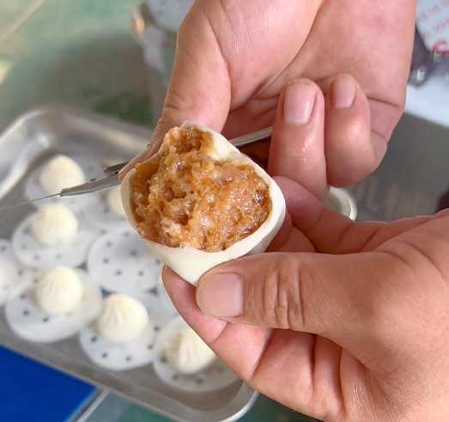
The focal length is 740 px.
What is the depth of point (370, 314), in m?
0.338
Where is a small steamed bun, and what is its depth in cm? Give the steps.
Position in the image: (122, 318)
Edge pixels: (97, 327), (146, 309)
Size in pixels = sqrt((146 - 97)^2 + (327 - 309)^2) = 52 px
True size ≈ 3.9 cm
Distance from the camera = focal length * true size / size in pixels = 740 * 3.9 / 52 = 55.5 cm
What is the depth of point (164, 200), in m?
0.357
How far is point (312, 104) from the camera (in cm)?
45.5
